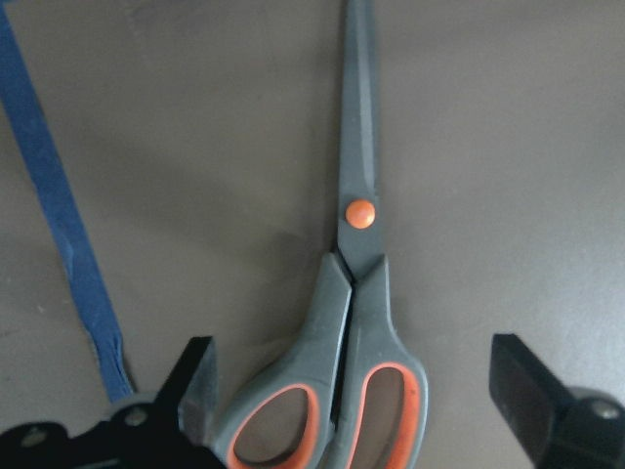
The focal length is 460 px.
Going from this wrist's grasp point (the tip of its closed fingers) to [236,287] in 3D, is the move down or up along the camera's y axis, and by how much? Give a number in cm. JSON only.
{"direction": "up", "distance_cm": 1.9}

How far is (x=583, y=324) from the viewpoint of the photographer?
194 mm

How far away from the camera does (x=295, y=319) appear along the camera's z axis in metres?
0.170

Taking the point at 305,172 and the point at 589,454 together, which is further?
the point at 305,172

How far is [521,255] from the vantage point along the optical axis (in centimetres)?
18.2

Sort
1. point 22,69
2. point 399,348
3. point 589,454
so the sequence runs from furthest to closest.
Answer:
point 399,348 > point 22,69 > point 589,454

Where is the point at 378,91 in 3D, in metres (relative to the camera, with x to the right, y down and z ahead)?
(0.020, -0.049, 0.158)

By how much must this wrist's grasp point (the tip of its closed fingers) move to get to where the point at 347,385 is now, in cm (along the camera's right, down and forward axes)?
(-0.2, 1.8, 0.9)

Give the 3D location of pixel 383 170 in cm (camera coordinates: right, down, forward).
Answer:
(2.2, -2.2, 16.4)

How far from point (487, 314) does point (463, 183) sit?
55 millimetres

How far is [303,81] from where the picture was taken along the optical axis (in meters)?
0.153

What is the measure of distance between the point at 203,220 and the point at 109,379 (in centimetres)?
6.6

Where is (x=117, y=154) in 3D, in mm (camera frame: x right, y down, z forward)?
(-65, -25, 147)

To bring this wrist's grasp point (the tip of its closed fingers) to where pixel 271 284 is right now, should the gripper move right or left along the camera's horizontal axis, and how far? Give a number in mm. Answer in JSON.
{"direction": "left", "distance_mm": 29}

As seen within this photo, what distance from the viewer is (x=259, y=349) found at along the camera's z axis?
0.555ft

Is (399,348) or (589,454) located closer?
(589,454)

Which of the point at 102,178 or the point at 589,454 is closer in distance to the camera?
the point at 589,454

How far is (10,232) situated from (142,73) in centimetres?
6.6

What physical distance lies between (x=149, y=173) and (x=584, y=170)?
0.163 m

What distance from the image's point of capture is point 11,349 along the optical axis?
0.499 ft

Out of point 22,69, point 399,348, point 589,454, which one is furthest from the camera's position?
point 399,348

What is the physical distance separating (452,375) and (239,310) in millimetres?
91

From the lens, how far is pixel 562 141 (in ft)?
0.574

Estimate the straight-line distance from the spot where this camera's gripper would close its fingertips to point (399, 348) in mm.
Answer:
21

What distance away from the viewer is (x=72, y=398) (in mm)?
159

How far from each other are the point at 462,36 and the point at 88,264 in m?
0.150

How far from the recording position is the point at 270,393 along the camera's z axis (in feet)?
0.538
